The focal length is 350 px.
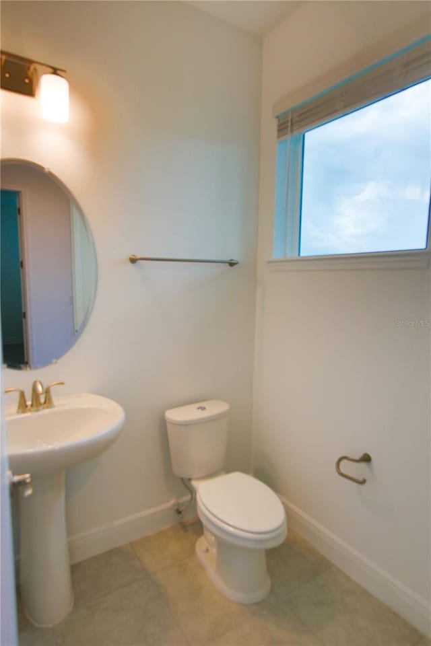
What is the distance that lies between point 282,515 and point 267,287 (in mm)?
1146

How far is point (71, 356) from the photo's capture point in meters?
1.54

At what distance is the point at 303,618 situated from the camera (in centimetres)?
142

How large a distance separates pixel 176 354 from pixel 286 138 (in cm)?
126

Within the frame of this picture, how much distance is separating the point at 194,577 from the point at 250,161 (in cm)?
212

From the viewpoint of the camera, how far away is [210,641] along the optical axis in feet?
4.32

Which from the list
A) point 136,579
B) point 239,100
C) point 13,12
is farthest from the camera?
point 239,100

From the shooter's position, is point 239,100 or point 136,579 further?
point 239,100

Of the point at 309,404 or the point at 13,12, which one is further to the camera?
the point at 309,404

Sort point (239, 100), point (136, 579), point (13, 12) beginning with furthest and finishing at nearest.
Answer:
point (239, 100) > point (136, 579) > point (13, 12)

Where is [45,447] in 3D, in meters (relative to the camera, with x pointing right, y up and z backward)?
(-0.55, -0.40, -1.12)

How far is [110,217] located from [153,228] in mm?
209

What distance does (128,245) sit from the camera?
163 centimetres

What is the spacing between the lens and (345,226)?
1.62 m

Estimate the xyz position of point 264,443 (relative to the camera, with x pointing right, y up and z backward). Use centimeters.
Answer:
(29, -72, -210)

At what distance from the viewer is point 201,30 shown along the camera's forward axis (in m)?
1.70

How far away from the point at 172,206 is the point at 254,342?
92 centimetres

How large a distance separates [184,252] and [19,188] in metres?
0.76

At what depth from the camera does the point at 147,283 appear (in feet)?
5.57

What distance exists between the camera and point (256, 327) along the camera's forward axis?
6.88 feet

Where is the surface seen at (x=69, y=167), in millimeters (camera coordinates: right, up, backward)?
(-610, 649, -1451)

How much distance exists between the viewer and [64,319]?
4.99 feet

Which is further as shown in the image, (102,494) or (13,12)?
(102,494)
